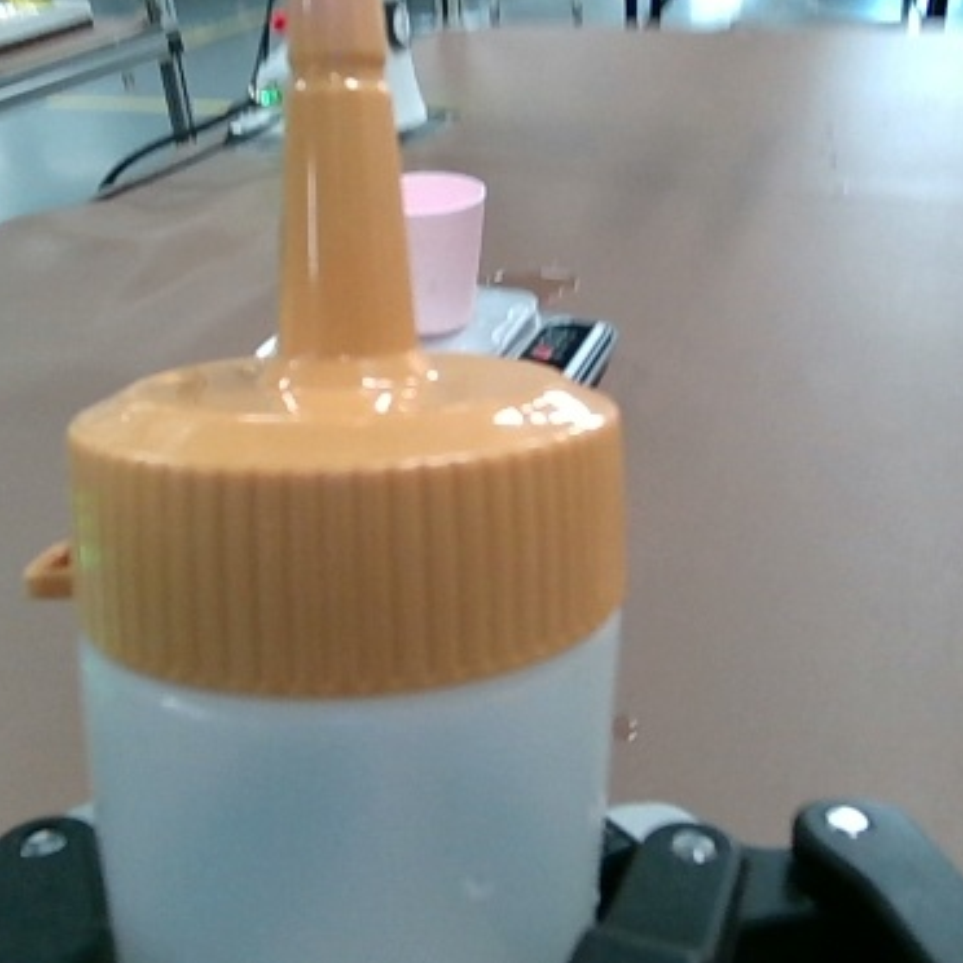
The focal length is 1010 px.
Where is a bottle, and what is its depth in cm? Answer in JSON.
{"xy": [348, 568], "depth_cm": 7.4}
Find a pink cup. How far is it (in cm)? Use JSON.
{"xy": [441, 200], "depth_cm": 59.9}
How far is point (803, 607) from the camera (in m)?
0.45
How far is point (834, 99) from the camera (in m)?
1.20
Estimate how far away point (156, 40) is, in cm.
198.8
